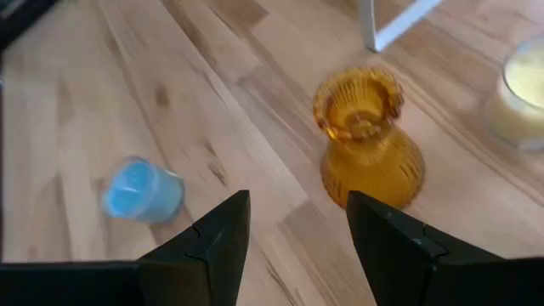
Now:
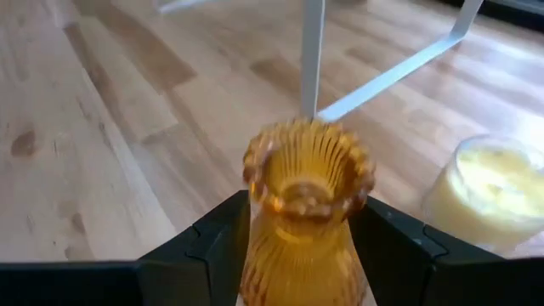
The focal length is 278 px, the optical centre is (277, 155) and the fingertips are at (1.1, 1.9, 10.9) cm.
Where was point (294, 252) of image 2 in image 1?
[359, 160]
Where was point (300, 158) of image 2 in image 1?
[349, 96]
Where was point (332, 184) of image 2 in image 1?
[377, 107]
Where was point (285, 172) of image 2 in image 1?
[340, 108]
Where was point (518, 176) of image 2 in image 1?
out of view
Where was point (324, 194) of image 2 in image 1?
[373, 116]
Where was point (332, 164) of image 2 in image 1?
[372, 94]
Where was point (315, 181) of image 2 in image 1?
[364, 109]
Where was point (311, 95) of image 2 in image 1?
[368, 20]
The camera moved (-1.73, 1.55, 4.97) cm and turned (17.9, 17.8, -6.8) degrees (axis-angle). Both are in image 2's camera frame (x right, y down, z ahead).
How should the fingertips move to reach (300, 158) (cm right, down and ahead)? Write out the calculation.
Match in image 1: (349, 96)
Lens distortion: small
Without the rotation = (349, 96) rotated by (-17.9, -17.8, 6.8) degrees = (261, 188)
Shift in x = 261 - 300 = -39 px
Pixels from centre = 261 - 277 = -16 px
Depth = (focal length · move right - pixels from centre · move ahead) / shift = (278 · (-1.73) - (-16) · 4.97) / (-39) = (-480.94 - (-79.52)) / (-39) = -401.42 / (-39) = 10.3 cm
Right of the camera = (x - centre x) · depth / focal length = (300 - 277) · 10.3 / 278 = 0.9 cm
Down from the camera = (y - centre y) · depth / focal length = (158 - 155) · 10.3 / 278 = 0.1 cm
From the fingertips = (right, down, depth) - fingertips = (0.9, 0.1, 10.3) - (1.1, 1.9, 10.9) = (-0.2, -1.8, -0.6) cm
Between the fingers? no
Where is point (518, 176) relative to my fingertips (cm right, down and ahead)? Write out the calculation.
Match in image 1: out of view, so can't triangulate
Estimated depth ≈ 14.4 cm
Right of the camera ≈ 12.7 cm
Down from the camera ≈ 1.1 cm
From the fingertips = (right, down, depth) - fingertips = (12.7, 1.1, 14.4) - (1.1, 1.9, 10.9) = (11.6, -0.8, 3.5) cm
Between the fingers? no
